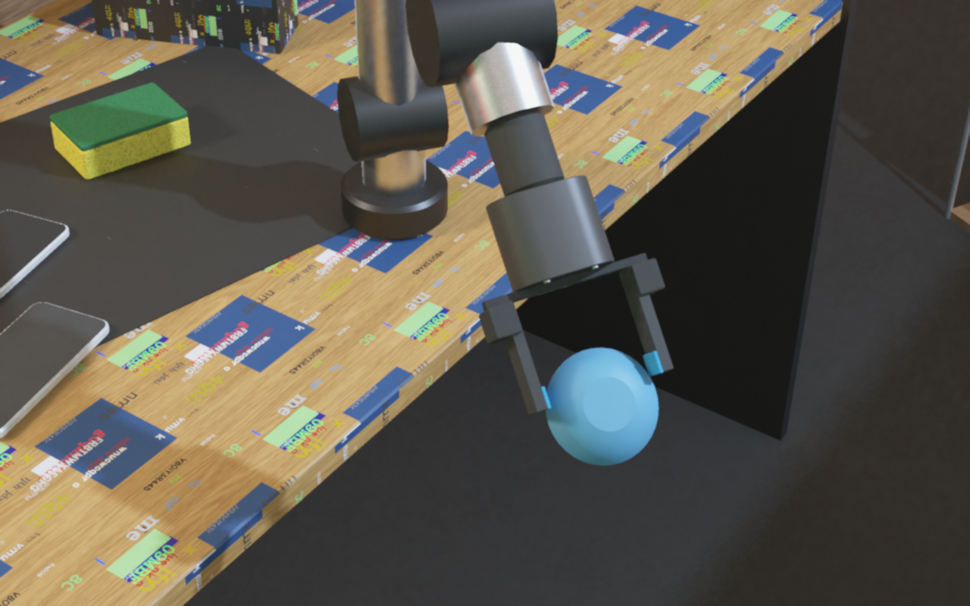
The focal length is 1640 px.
Which sits closer to the camera, the bowl @ (602,406) or the sponge @ (120,130), in this frame?

Going with the bowl.

What's the distance to point (540,301) from the camera position (m)? A rough figure will do.

Looks like 2.4m.

I want the one farther from the camera, point (266,44) or point (553,173).

Point (266,44) is further away.

Tell me the distance from the viewpoint to point (507,601). Use m. A rough figure will do.

It's roughly 2.1m from the lens.

How far is the sponge @ (120,130) from the bowl @ (602,406) (m)? A rough figure will do.

Just about 0.7m.

Between point (553,173) and point (540,301), what's the distance (m)? A rough figure will do.

About 1.4m, straight-line.

Estimate the real-world distance between point (507,601) and point (668,323). Use m. A rough figure will do.

It's about 0.5m.

